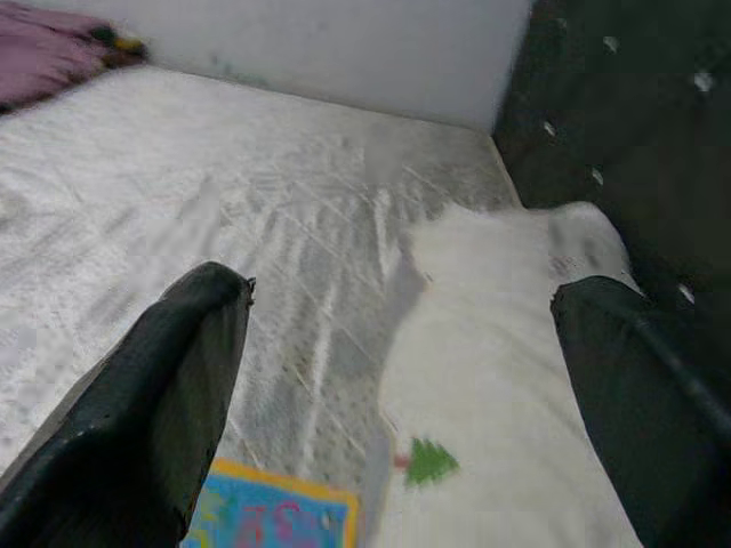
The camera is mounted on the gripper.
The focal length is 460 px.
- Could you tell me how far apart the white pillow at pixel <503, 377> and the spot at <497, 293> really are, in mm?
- 107mm
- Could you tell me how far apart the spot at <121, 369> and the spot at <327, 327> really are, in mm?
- 579mm
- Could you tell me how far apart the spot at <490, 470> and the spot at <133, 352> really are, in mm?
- 331mm
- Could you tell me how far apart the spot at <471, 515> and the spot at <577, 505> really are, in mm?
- 70mm
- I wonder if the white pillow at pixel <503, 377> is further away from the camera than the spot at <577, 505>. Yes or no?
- Yes
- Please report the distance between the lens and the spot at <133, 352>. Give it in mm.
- 64mm
